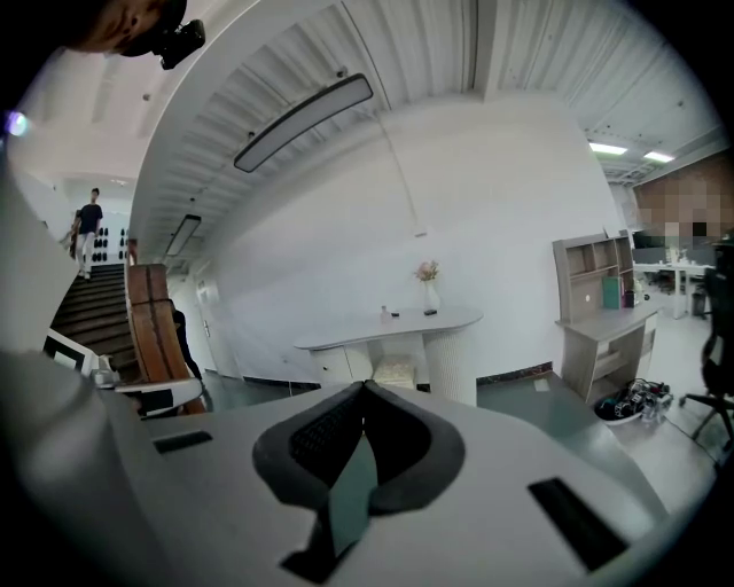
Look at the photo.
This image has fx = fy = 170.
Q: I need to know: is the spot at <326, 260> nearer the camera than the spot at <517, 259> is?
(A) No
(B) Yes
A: (A) No
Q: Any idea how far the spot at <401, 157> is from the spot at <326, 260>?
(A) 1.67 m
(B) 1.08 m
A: (B) 1.08 m
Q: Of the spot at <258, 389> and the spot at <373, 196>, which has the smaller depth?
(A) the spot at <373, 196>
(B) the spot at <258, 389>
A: (A) the spot at <373, 196>
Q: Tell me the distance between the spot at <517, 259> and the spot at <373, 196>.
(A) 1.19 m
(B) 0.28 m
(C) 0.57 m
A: (A) 1.19 m
